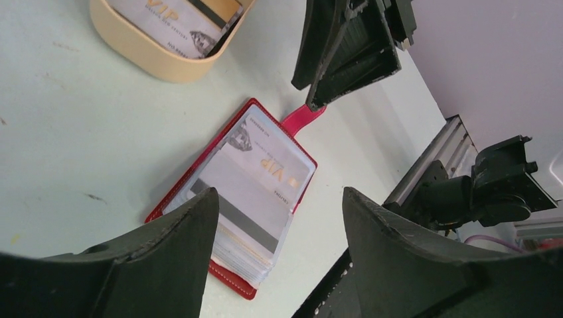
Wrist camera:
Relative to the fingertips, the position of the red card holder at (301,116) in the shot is higher.
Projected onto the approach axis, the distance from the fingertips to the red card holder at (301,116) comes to 6.1 inches.
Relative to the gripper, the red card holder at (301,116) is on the right.
